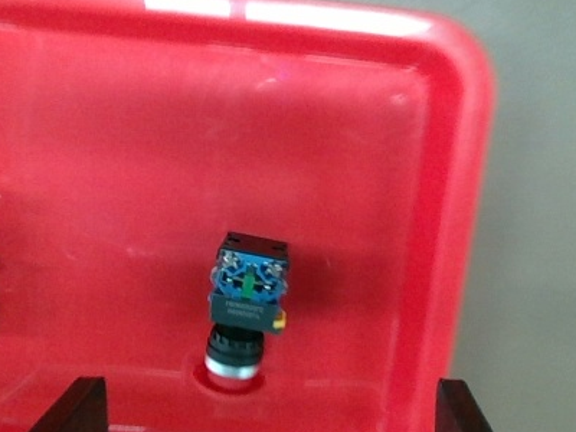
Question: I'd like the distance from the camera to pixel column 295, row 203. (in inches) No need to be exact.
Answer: 11

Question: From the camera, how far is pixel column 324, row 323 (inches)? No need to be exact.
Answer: 12

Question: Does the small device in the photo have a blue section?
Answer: Yes, part of the device is blue.

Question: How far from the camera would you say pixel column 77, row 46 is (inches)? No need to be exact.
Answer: 10

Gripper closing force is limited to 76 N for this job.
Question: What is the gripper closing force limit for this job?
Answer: The gripper closing force limit is 76 N.

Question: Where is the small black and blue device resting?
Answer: In the red tray

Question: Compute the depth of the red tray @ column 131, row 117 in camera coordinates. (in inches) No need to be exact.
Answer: 11

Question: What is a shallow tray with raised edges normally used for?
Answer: Holding or carrying items

